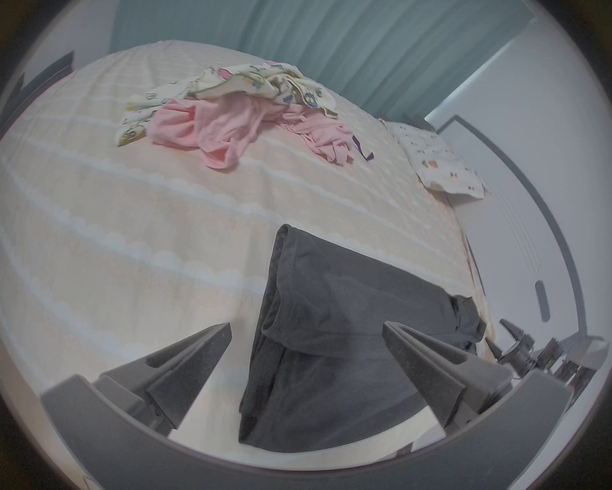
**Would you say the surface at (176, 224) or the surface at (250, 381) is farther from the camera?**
The surface at (176, 224)

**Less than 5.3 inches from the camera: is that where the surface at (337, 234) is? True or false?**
False

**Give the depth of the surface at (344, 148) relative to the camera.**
11.3 inches

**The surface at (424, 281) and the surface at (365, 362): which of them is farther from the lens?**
The surface at (424, 281)

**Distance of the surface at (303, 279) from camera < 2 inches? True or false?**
False

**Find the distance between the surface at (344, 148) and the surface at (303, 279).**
10.5 inches

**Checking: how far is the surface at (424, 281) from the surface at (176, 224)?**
14.4 inches

